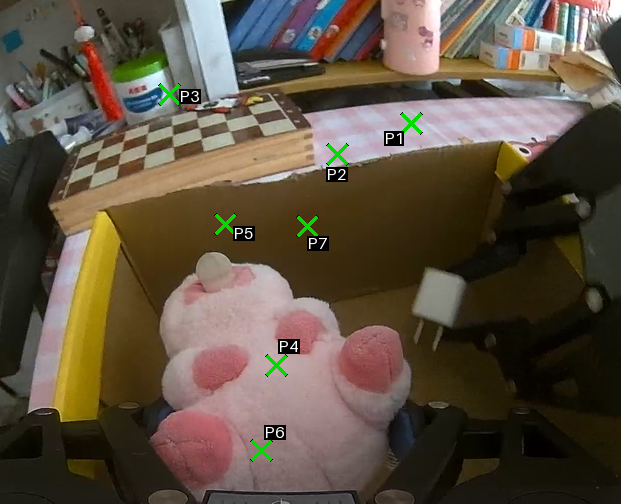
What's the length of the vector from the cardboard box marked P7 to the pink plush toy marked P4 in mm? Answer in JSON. {"result_mm": 131}
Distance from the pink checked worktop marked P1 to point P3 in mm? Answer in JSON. {"result_mm": 343}
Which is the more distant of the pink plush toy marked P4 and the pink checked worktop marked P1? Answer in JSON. {"result": "pink checked worktop"}
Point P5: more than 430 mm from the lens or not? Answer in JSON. {"result": false}
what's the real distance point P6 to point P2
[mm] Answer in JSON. {"result_mm": 371}
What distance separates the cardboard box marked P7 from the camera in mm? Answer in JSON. {"result_mm": 226}
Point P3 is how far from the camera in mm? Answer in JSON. {"result_mm": 508}
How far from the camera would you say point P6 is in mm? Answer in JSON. {"result_mm": 89}
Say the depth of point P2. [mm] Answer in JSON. {"result_mm": 422}
